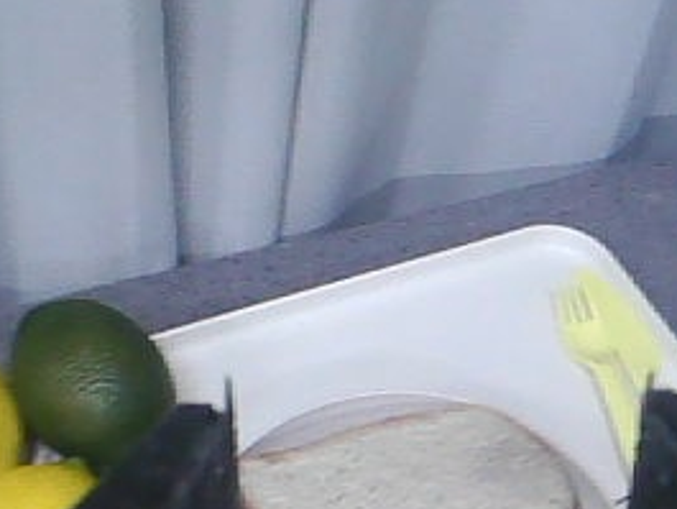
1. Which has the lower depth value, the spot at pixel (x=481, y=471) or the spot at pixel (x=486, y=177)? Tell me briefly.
The spot at pixel (x=481, y=471), it seems.
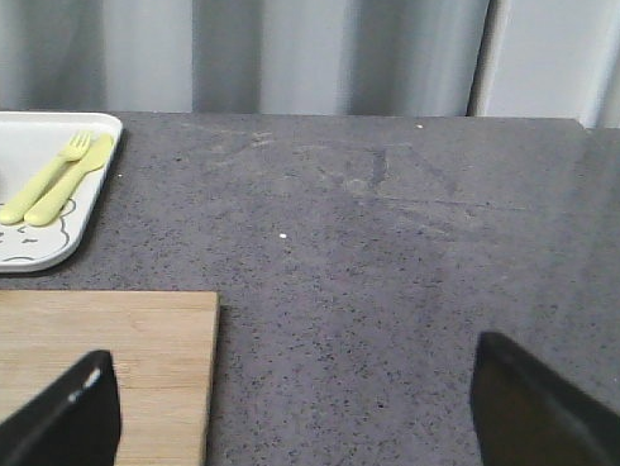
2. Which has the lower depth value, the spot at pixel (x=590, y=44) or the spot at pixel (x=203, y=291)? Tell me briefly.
The spot at pixel (x=203, y=291), it seems.
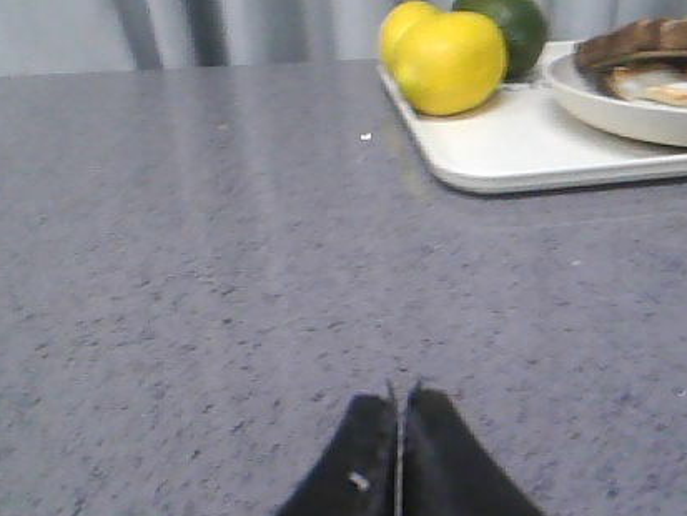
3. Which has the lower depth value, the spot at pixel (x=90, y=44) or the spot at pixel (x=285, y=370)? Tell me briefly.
The spot at pixel (x=285, y=370), it seems.
